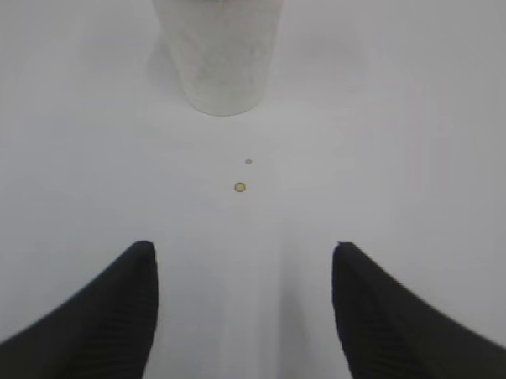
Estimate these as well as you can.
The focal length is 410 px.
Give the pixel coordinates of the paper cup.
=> <218, 44>
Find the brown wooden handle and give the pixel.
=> I don't see any brown wooden handle in this image.
